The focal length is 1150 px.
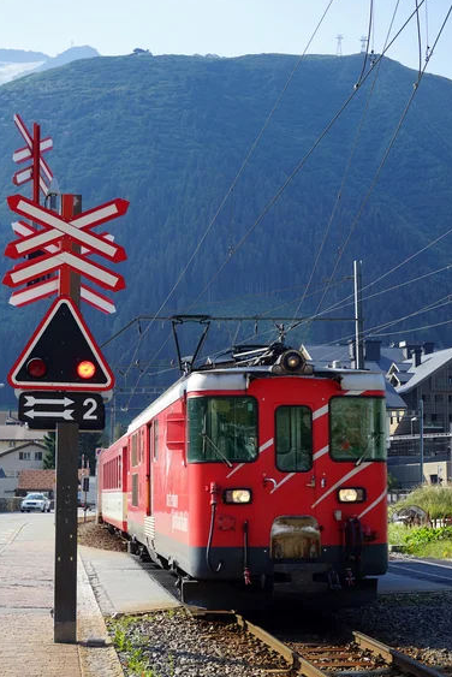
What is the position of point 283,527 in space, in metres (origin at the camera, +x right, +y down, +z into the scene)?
(0.62, 2.04, 12.39)

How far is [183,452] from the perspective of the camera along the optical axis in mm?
13204

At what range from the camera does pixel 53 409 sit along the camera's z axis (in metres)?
10.8

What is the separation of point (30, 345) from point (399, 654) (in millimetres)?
4331

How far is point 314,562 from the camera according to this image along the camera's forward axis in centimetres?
1231

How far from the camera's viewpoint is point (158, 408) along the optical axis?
1620cm

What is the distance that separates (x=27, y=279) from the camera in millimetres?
10871

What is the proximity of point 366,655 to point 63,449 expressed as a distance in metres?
3.43

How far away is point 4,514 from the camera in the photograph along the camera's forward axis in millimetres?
77245

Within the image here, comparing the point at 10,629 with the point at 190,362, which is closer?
the point at 10,629

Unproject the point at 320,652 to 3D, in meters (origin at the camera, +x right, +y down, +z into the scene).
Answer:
(0.90, 2.98, 10.85)

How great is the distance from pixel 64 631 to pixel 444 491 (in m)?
27.7

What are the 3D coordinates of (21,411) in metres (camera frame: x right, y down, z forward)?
(-1.90, 0.68, 10.61)

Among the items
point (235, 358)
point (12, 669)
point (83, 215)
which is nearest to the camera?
point (12, 669)

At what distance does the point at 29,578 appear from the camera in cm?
1984

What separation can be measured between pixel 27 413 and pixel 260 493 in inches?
120

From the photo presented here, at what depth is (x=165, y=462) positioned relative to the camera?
49.6ft

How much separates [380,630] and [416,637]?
2.28 ft

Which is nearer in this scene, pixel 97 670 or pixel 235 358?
pixel 97 670

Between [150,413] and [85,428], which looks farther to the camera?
[150,413]

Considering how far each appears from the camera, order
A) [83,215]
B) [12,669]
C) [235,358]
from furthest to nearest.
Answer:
[235,358] > [83,215] > [12,669]

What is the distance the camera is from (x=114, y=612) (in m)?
14.0

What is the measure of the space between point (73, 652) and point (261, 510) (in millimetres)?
2884
